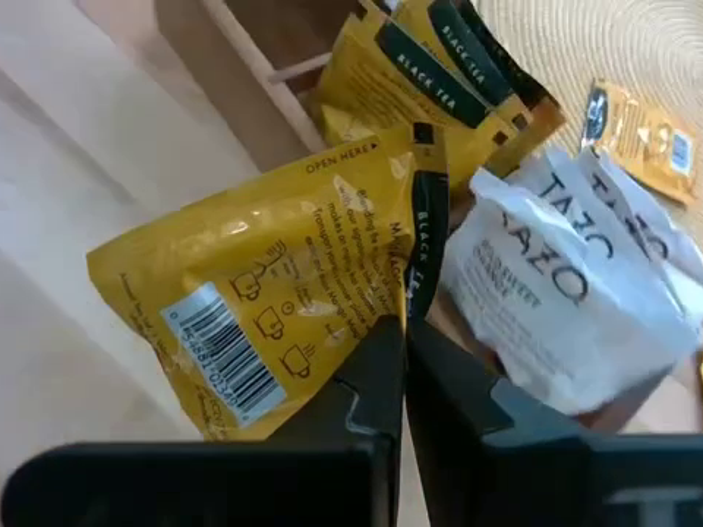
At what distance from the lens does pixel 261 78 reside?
0.169 metres

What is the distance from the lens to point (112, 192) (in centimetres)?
19.1

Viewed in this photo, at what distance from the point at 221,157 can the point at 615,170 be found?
0.153 metres

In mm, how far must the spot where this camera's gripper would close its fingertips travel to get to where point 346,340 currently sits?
15

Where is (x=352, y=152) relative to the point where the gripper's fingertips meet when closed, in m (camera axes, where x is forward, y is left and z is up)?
(0.000, 0.013, 0.043)

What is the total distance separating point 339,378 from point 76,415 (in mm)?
130

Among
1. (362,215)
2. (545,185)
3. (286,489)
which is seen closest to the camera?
(286,489)

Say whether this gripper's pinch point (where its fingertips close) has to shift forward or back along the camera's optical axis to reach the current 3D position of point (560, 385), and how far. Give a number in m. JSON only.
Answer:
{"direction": "forward", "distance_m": 0.024}

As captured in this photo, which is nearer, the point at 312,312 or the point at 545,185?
the point at 312,312

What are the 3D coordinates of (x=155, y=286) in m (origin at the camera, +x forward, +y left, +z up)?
(0.104, 0.042, -0.005)

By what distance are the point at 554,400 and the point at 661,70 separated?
278mm

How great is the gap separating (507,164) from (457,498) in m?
0.125

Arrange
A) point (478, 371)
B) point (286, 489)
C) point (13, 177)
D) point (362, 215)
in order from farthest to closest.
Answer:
point (13, 177) > point (362, 215) > point (478, 371) > point (286, 489)

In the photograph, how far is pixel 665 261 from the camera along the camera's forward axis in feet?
0.461

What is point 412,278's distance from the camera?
111 mm

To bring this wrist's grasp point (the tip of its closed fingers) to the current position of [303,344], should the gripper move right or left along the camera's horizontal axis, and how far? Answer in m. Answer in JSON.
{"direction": "left", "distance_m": 0.025}

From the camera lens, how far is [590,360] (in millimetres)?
128

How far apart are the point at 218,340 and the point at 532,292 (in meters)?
0.084

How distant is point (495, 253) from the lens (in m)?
0.139

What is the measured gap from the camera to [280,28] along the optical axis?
23.8 cm

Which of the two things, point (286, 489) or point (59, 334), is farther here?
point (59, 334)

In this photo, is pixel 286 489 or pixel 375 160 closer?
pixel 286 489

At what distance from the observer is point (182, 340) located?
10.7 cm

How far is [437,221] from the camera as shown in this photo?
0.110 metres

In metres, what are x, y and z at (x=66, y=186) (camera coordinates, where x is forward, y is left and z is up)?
(0.187, 0.110, 0.030)

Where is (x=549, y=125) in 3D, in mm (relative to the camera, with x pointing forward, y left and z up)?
(157, -66, 46)

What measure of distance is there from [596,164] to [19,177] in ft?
0.682
